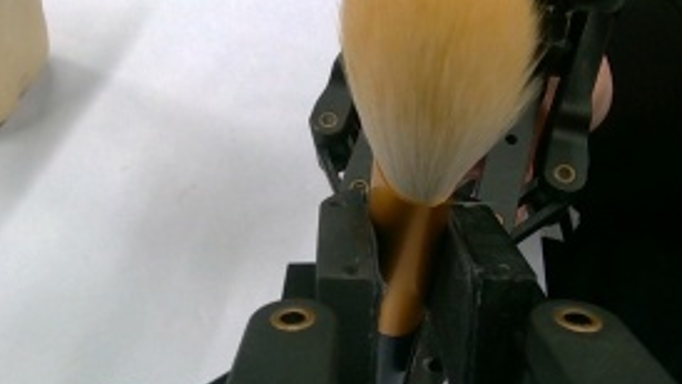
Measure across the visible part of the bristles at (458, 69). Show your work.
Actual span ≈ 2.8 cm
Opposite edges: (344, 69), (533, 69)
Span in the image = 533 - 344 = 189 px
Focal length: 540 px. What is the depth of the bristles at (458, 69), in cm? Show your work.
Depth = focal length * actual span / span in the image = 540 * 2.8 / 189 = 8.0 cm
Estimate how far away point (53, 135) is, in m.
0.275
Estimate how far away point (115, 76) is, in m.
0.308
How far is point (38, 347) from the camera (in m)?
0.217
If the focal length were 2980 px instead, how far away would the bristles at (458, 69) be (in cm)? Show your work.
Depth = focal length * actual span / span in the image = 2980 * 2.8 / 189 = 44.1 cm
